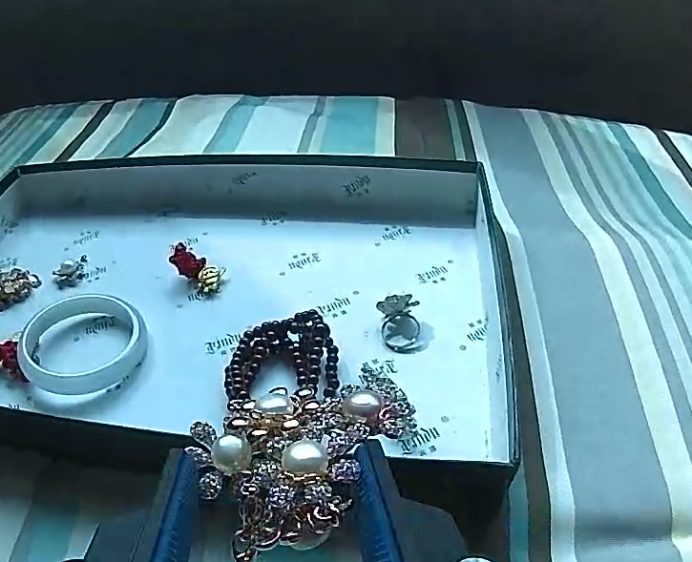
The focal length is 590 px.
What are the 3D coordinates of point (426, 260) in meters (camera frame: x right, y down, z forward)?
(0.046, -0.012, 0.332)

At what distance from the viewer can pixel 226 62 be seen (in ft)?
2.529

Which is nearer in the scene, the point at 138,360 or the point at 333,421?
the point at 333,421

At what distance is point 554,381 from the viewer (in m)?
0.266

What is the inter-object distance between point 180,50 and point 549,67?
1.677ft

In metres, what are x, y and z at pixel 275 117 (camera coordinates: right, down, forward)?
(-0.059, -0.143, 0.495)

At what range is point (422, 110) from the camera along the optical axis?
532 millimetres

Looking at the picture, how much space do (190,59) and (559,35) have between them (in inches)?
20.15

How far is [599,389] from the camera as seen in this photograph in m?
0.260

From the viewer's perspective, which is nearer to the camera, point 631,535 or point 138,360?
point 631,535

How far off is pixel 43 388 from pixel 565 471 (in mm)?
242

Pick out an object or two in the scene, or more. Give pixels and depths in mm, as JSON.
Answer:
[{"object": "pearl brooch", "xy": [291, 472], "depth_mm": 113}]

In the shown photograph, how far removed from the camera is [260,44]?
2.463 feet

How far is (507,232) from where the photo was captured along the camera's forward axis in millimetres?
360

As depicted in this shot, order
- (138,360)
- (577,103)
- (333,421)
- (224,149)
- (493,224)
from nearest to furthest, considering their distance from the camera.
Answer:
(333,421) < (138,360) < (493,224) < (224,149) < (577,103)

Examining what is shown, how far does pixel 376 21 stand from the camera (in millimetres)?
720

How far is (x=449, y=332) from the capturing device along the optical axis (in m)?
0.289

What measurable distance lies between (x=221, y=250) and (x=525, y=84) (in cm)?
57.9
